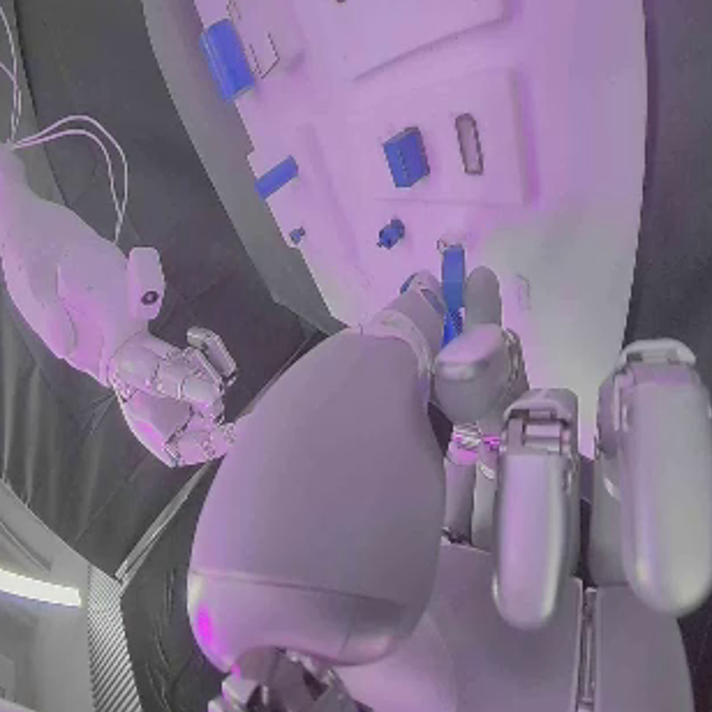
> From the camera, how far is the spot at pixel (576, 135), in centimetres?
8.9 cm
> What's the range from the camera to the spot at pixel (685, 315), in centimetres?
8.7 cm
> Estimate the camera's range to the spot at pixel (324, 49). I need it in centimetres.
16.7 cm
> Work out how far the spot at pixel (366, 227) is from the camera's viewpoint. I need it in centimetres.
25.8 cm
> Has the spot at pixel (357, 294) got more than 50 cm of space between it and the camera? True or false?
false
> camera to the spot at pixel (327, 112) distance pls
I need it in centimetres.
20.3 cm
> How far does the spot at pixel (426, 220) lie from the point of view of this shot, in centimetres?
19.4 cm
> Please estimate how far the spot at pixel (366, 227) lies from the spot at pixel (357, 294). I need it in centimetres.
10.5 cm
